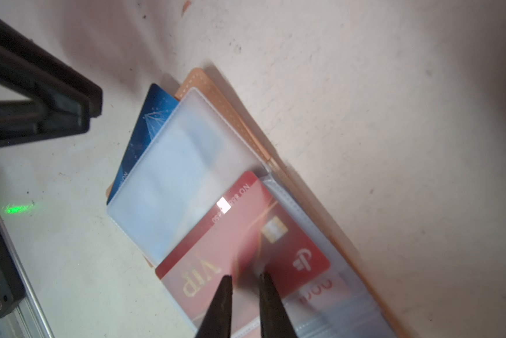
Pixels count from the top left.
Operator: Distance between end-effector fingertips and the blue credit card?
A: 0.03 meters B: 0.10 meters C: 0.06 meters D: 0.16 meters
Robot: B
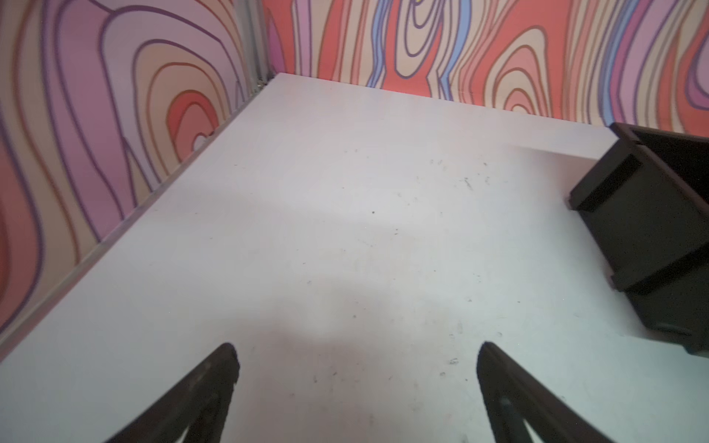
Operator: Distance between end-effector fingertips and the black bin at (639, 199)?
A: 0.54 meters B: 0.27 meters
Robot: B
